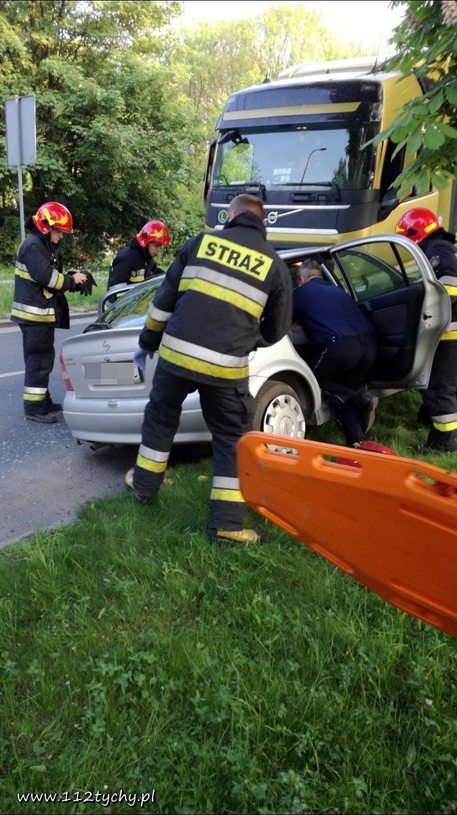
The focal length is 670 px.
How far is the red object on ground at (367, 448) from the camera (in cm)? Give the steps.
Endpoints: (336, 462), (389, 447)
Physical size ≈ 33.1 cm
Size in the image = sqrt((389 - 336)^2 + (462 - 447)^2) = 55 px
Distance from the camera = focal length * physical size / size in the image = 670 * 33.1 / 55 = 403.2 cm
